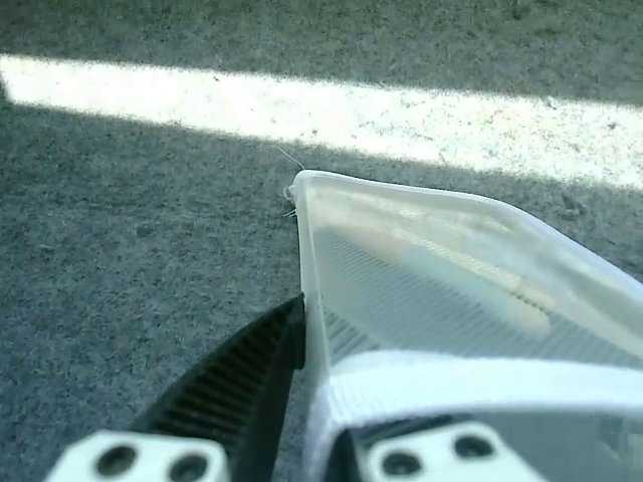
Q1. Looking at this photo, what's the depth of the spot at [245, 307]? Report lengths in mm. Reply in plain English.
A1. It's roughly 269mm from the lens.

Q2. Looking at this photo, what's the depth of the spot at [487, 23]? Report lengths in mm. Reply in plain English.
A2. It's roughly 301mm from the lens.

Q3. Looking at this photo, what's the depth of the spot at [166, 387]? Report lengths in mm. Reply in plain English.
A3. It's roughly 263mm from the lens.

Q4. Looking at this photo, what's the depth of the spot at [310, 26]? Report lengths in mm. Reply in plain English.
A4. It's roughly 304mm from the lens.

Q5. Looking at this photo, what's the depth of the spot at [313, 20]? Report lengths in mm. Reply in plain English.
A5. It's roughly 304mm from the lens.

